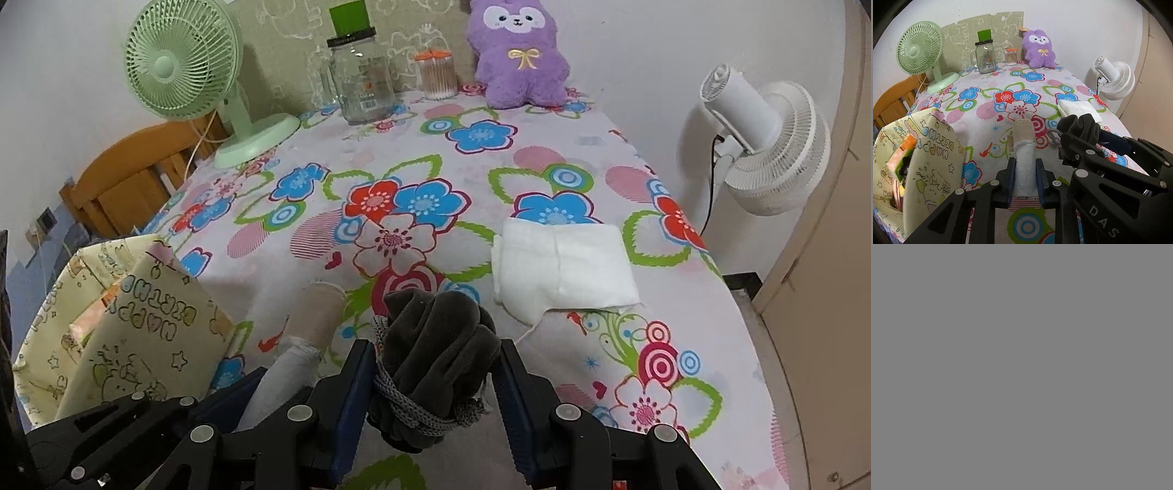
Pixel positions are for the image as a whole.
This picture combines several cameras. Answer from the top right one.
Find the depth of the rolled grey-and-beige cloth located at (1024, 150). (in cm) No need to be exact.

about 12 cm

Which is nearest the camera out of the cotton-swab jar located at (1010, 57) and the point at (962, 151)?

the point at (962, 151)

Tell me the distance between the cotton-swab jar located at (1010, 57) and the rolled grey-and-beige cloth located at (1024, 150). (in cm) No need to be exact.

about 47 cm

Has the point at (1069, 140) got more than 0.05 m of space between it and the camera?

yes

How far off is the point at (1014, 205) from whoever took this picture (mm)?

about 128 mm

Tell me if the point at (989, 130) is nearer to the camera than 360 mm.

yes

